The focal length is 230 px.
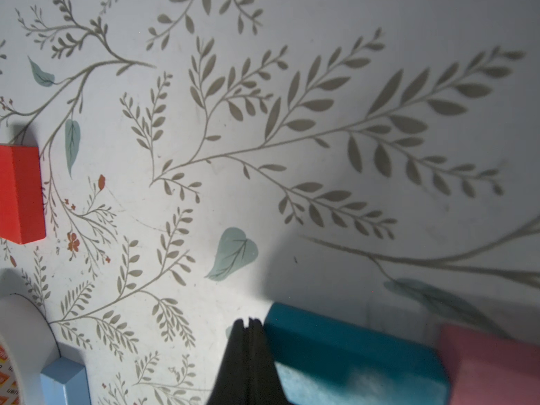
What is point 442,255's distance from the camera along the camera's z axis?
0.083 metres

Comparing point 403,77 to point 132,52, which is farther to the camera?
point 132,52

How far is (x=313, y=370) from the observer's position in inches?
3.44

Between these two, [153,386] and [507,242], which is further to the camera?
[153,386]

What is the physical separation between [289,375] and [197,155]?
92 millimetres

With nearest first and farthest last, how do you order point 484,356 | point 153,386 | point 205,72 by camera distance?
point 484,356
point 205,72
point 153,386

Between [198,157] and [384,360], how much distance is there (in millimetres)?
102

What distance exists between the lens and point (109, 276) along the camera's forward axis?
0.452 feet

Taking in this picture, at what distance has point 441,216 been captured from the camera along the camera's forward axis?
0.082 m

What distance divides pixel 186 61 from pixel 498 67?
109mm

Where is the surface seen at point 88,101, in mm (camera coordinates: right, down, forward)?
(-102, -53, 122)

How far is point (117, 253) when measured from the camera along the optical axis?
13.2 centimetres

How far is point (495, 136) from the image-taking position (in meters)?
0.075

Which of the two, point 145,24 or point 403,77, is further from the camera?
point 145,24

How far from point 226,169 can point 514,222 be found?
98mm

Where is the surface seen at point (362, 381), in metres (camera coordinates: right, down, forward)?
(0.031, 0.057, 0.083)

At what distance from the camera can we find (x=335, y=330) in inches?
3.61

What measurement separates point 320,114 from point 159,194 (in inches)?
3.36

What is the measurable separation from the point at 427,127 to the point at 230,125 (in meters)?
0.071

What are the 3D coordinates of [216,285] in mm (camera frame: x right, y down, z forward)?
(-27, 38, 114)

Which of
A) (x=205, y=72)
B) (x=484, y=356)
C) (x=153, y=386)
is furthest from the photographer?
(x=153, y=386)

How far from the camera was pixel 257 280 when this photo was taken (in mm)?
106

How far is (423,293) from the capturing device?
0.087 metres
